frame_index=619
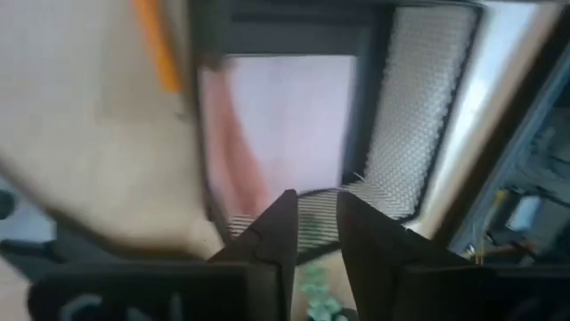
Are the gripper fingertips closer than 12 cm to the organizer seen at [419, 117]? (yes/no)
yes
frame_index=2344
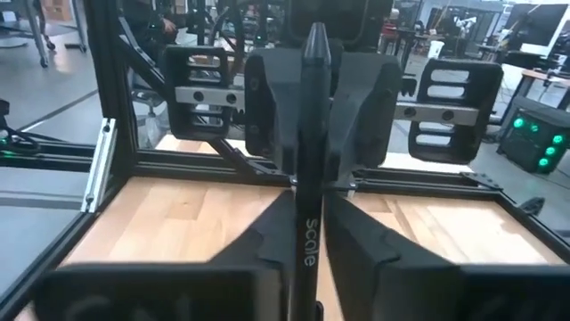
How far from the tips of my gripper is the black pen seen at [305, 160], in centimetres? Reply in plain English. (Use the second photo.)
Around 2.4 cm to the black pen seen at [305, 160].
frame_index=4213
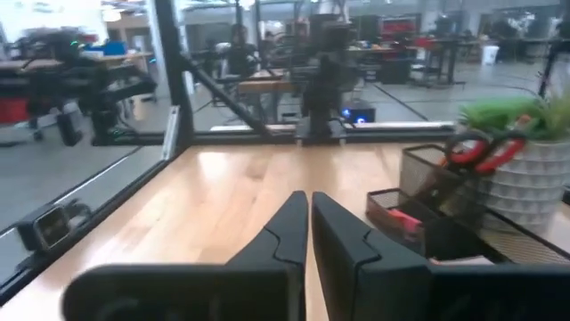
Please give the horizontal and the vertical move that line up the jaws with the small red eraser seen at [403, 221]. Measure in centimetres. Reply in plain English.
14.0 cm to the right and 14.7 cm down in the gripper frame.
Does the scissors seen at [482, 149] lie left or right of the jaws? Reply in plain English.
The scissors seen at [482, 149]? right.
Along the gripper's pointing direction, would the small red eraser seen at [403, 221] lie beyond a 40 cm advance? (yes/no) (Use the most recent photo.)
no
